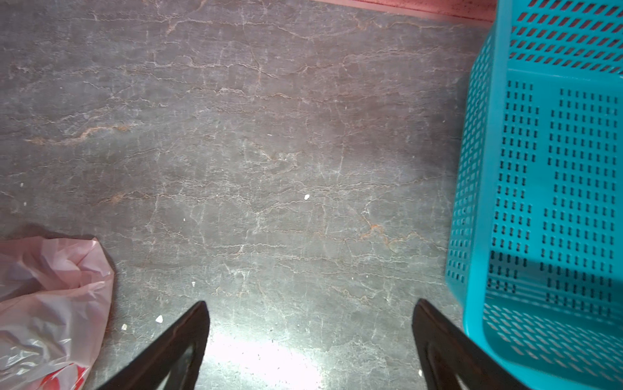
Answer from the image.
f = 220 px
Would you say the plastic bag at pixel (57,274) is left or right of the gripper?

Left for the plastic bag at pixel (57,274).

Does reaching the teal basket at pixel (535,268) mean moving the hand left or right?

Right, no doubt.

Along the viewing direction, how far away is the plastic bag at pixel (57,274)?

It's roughly 0.281 m from the lens.

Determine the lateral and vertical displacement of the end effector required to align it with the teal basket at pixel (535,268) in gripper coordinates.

Move 0.270 m right and 0.105 m down.

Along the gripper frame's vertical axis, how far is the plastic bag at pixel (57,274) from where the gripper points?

You'd move 0.131 m down.

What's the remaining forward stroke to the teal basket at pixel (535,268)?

Looks like 0.124 m.

